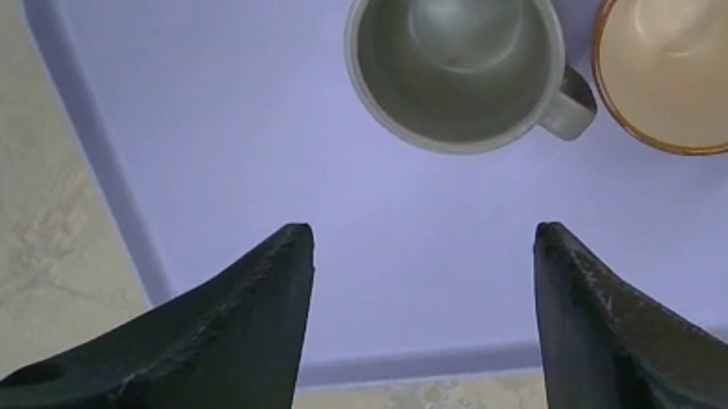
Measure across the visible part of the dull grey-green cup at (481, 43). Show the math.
Actual span ≈ 6.5 cm
Opposite edges: (349, 64), (561, 32)
Span in pixels = √((561 − 349)² + (64 − 32)²) = 214 px
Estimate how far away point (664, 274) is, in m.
0.299
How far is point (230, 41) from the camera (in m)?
0.279
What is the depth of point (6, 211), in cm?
32.8
